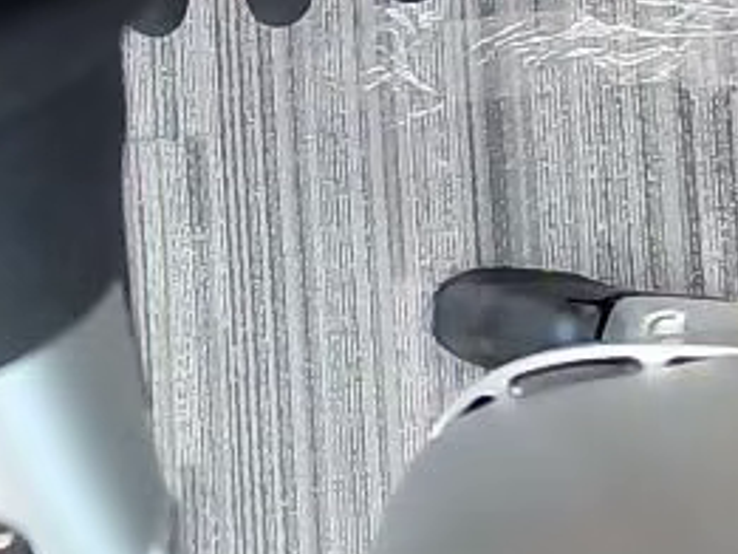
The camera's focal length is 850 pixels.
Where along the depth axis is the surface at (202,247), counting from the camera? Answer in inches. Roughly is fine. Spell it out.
twenty-five inches
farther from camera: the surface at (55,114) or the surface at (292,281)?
the surface at (292,281)
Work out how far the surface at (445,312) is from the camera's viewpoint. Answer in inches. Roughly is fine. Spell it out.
twenty-four inches
